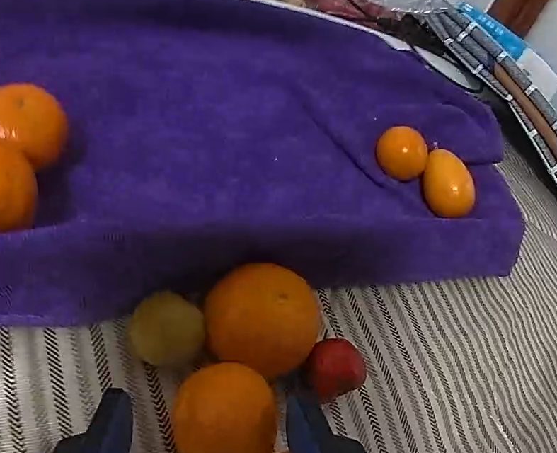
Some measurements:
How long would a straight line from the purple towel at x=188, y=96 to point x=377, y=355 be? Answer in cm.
16.6cm

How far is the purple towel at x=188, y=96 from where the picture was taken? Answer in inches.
9.1in

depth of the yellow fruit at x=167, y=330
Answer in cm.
12.6cm

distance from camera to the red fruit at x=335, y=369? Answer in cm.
14.0cm

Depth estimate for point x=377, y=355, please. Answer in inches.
6.9in

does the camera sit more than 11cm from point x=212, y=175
yes

